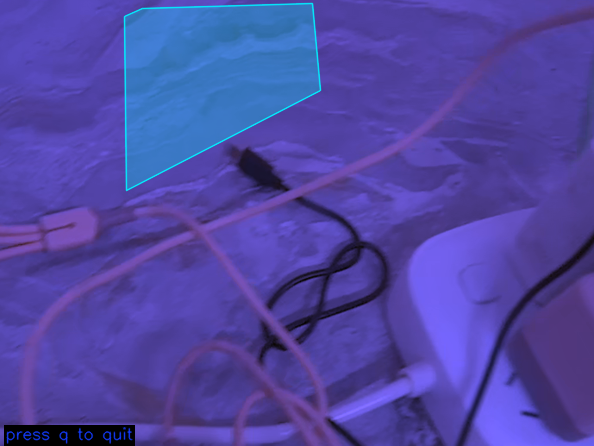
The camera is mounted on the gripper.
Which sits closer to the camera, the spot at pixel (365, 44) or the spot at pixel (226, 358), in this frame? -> spot at pixel (226, 358)
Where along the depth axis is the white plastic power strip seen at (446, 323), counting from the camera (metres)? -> 0.230
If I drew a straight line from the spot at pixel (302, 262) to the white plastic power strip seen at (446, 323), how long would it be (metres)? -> 0.070
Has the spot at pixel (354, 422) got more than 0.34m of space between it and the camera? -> no
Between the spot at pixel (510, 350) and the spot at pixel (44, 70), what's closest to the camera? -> spot at pixel (510, 350)
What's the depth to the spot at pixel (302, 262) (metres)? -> 0.267
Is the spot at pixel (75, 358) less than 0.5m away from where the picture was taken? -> yes
